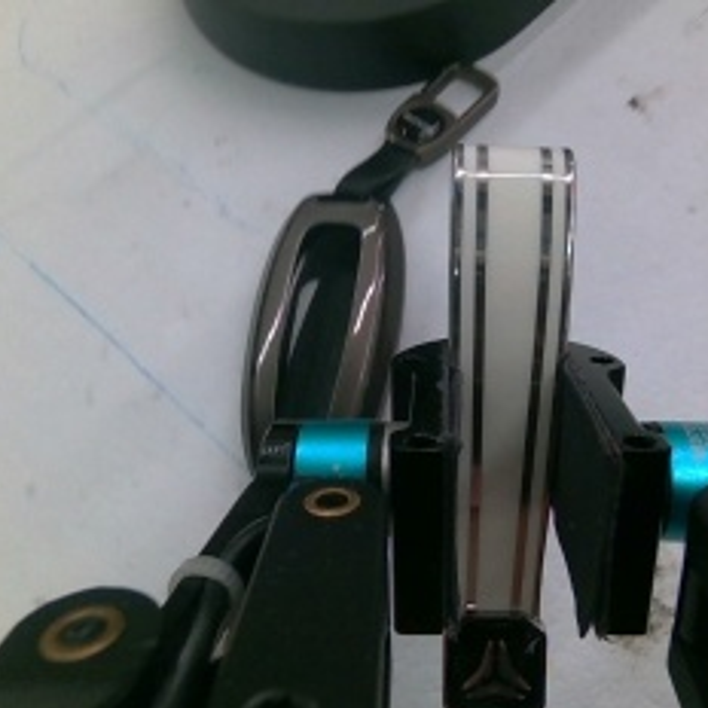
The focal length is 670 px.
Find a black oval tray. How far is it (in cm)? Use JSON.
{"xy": [352, 47], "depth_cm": 21.0}
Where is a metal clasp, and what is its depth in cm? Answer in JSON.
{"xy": [453, 105], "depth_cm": 22.3}
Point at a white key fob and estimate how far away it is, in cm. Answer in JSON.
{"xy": [514, 230], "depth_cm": 9.0}
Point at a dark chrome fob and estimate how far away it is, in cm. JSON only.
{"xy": [325, 315], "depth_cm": 18.3}
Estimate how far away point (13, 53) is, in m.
0.247
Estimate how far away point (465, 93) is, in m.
0.225
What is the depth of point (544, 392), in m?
0.096
